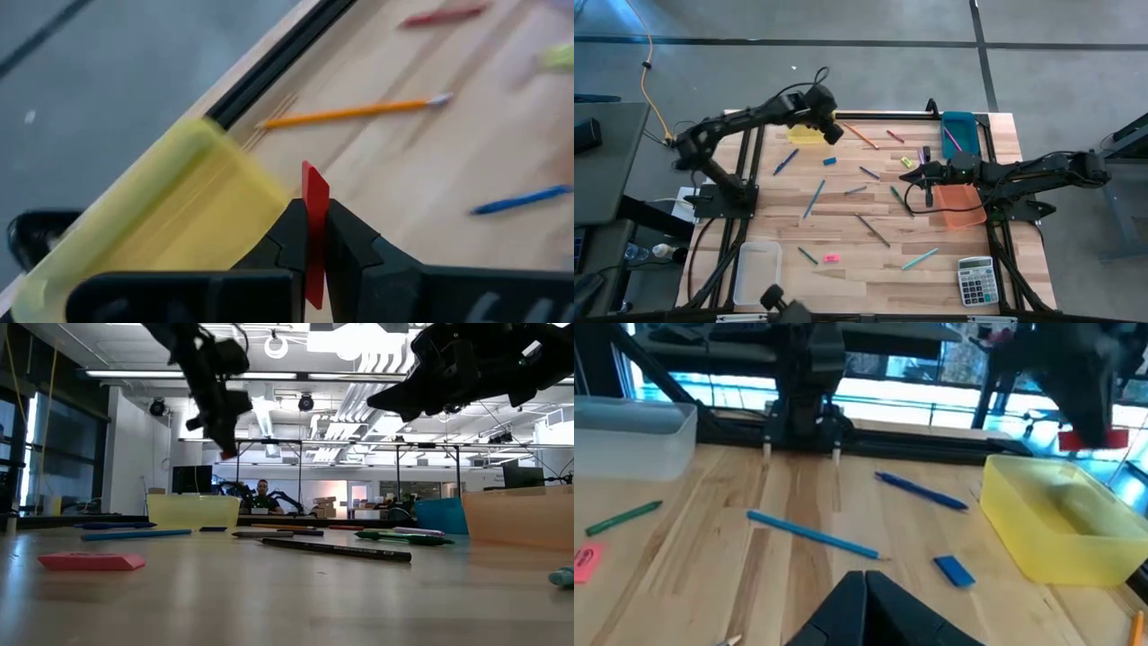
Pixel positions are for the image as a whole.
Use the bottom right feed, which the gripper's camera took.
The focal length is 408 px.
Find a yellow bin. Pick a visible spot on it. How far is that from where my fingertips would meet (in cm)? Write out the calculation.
Where the fingertips would meet: pixel (869, 586), depth ≈ 10.9 cm
Yellow bin: pixel (1068, 523), depth ≈ 52.6 cm
Forward = object depth - fingertip depth = 52.6 - 10.9 = 41.7 cm
Right of the fingertips ≈ 29.9 cm
Down from the fingertips ≈ -1.0 cm
Distance = √(forward² + right² + down²) = √(41.7² + 29.9² + (-1.0)²) = 51.3 cm
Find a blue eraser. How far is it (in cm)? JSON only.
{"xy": [954, 571], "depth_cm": 41.9}
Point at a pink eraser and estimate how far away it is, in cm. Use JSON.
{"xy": [583, 561], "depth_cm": 38.4}
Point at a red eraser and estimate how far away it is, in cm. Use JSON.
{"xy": [1086, 441], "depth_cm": 36.2}
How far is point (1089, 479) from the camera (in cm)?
51.6
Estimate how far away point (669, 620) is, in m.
0.34
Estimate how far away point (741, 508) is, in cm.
49.2
